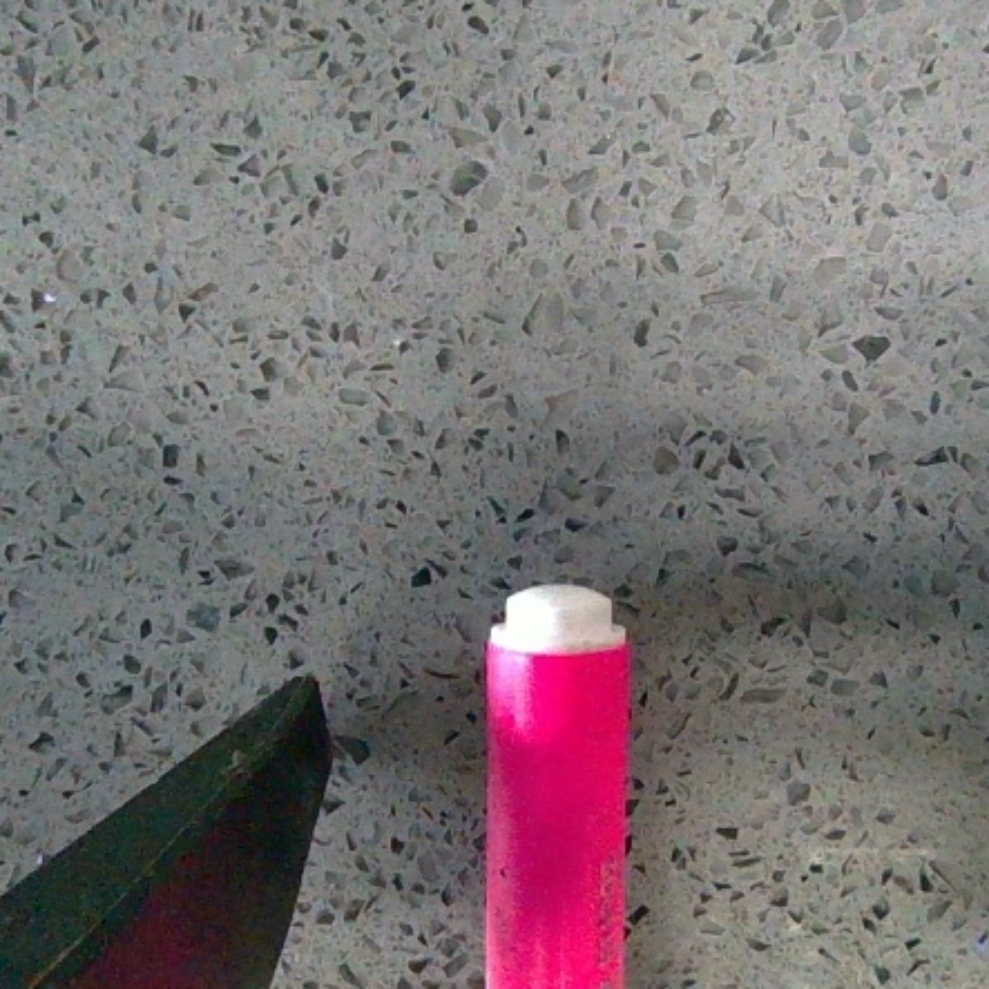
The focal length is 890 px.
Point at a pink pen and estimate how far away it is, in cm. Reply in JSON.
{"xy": [557, 659], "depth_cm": 9.3}
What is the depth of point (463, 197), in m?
0.11
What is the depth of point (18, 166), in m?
0.11
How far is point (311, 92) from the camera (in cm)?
10.7
